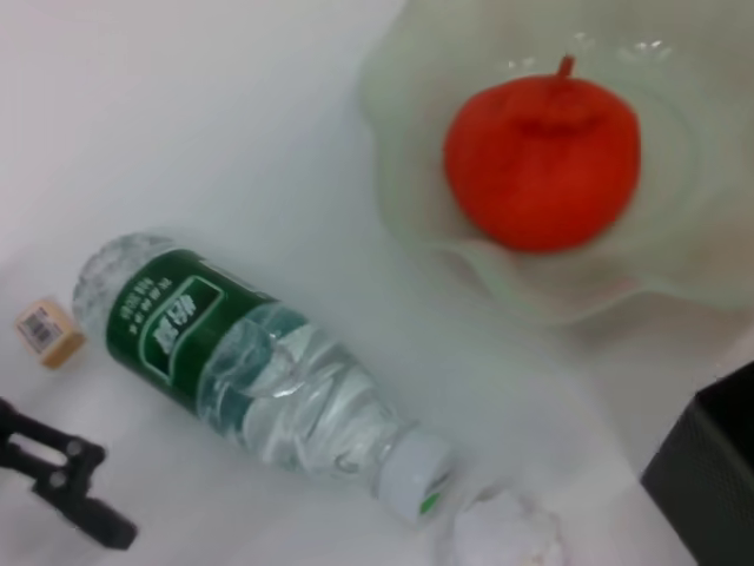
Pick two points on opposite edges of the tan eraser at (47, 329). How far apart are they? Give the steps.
True size: about 3.4 cm
Edge pixels: (28, 306), (69, 357)
Size in pixels = sqrt((69 - 28)^2 + (357 - 306)^2) = 65 px
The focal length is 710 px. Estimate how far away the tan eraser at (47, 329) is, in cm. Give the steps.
Depth = focal length * true size / size in pixels = 710 * 3.4 / 65 = 37.1 cm
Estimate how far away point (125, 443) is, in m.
0.332
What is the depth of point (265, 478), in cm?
31.2
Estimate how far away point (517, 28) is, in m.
0.365
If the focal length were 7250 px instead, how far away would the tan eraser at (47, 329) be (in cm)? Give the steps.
Depth = focal length * true size / size in pixels = 7250 * 3.4 / 65 = 379.2 cm
